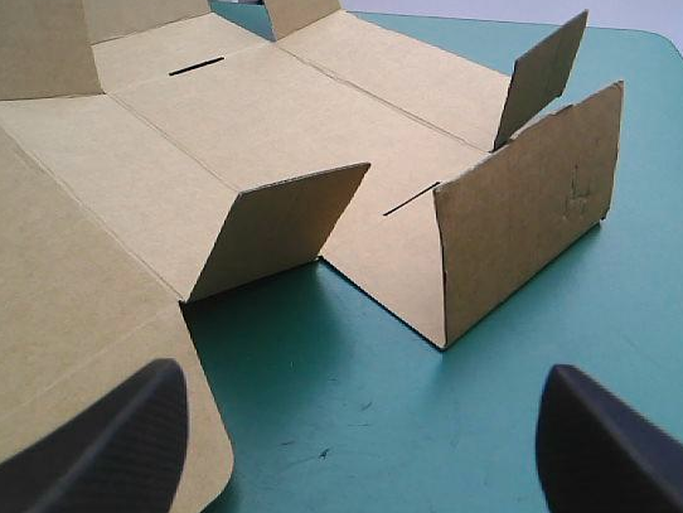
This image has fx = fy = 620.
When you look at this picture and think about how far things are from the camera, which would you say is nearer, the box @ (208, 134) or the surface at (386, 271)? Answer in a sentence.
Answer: I'd say the surface at (386, 271).
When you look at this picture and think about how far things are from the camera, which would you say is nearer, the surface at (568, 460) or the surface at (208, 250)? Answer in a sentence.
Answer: I'd say the surface at (568, 460).
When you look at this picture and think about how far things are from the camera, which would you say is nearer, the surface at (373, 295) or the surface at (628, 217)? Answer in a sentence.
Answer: I'd say the surface at (373, 295).
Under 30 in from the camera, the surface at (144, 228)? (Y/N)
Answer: Y
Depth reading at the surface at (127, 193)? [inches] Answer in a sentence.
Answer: The depth is 17.1 in.
